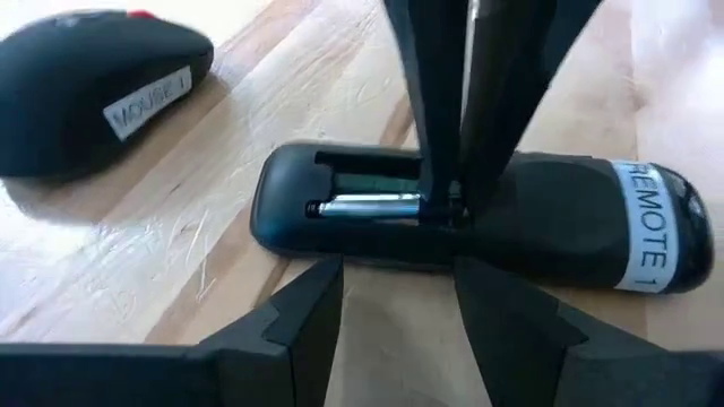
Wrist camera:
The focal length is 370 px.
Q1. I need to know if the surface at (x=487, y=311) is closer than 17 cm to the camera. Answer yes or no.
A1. yes

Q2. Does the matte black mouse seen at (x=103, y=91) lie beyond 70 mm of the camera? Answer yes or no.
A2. yes

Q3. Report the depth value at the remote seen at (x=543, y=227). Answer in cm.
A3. That's 11.0 cm.

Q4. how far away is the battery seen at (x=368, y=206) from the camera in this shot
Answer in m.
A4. Roughly 0.111 m.

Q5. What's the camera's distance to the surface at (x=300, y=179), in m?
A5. 0.118 m or so.

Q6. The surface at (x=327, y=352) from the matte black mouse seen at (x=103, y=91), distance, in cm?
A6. Estimated: 12.6 cm.

